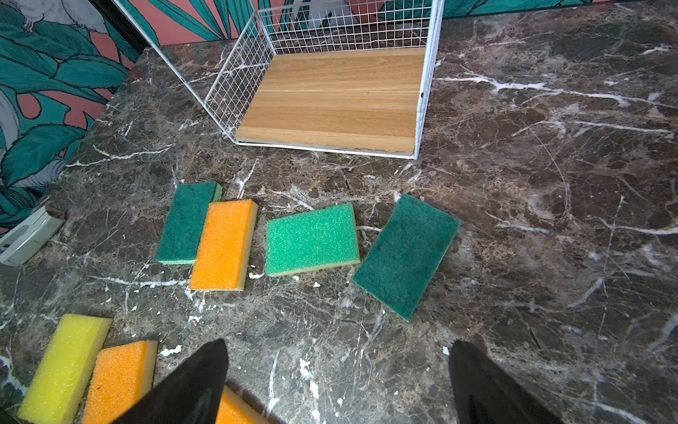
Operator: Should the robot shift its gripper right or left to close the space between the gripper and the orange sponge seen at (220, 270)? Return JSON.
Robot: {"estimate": "left"}
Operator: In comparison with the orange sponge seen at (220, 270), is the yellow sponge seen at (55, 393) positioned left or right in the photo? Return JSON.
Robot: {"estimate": "left"}
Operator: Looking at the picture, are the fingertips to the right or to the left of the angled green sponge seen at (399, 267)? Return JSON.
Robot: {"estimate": "left"}
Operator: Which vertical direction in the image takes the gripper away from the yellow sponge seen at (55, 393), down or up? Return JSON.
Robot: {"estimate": "up"}
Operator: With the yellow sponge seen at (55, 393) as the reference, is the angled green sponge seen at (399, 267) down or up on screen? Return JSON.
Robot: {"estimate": "up"}
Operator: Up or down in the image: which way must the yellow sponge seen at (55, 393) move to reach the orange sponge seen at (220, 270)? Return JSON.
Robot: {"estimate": "up"}
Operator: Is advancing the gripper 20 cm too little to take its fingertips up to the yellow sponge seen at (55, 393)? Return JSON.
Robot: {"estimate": false}
